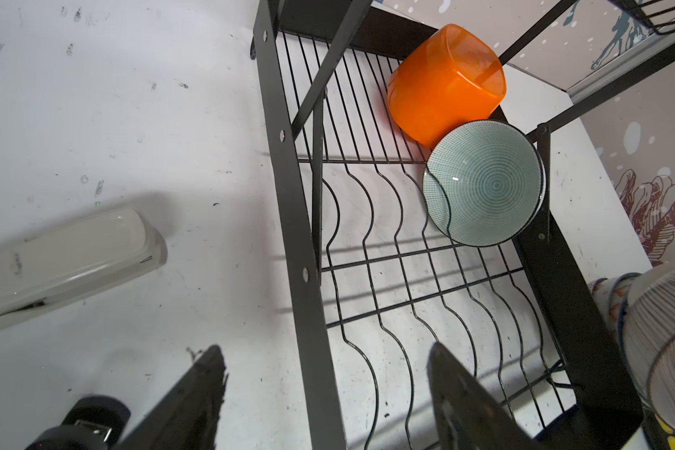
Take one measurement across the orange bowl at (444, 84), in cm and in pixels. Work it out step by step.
Actual span ≈ 9.6 cm
Opposite edges: (412, 53), (475, 119)
Span in pixels = sqrt((475 - 412)^2 + (119 - 53)^2) = 91 px
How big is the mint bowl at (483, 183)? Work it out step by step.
Actual span ≈ 11.0 cm
Opposite edges: (446, 134), (519, 232)
Span in pixels = sqrt((519 - 446)^2 + (232 - 134)^2) = 122 px
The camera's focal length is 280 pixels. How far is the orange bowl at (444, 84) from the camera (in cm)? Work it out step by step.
Depth = focal length * actual span / span in pixels = 280 * 9.6 / 91 = 29.5 cm
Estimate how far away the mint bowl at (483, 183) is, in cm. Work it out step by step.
Depth = focal length * actual span / span in pixels = 280 * 11.0 / 122 = 25.2 cm
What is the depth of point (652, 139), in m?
0.571
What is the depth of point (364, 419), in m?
0.206
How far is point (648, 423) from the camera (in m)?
0.322
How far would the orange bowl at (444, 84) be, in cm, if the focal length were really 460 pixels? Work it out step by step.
Depth = focal length * actual span / span in pixels = 460 * 9.6 / 91 = 48.5 cm
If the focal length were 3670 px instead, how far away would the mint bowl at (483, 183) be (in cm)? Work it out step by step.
Depth = focal length * actual span / span in pixels = 3670 * 11.0 / 122 = 330.9 cm
